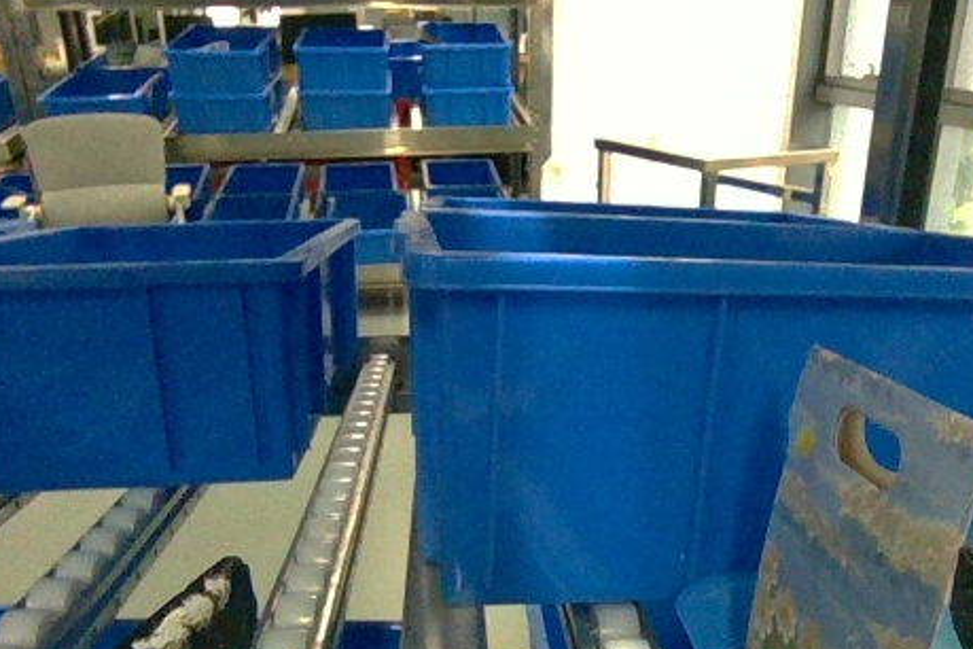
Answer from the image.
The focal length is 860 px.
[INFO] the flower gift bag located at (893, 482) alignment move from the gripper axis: right by 105 mm; down by 96 mm
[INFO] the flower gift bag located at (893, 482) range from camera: 276 mm
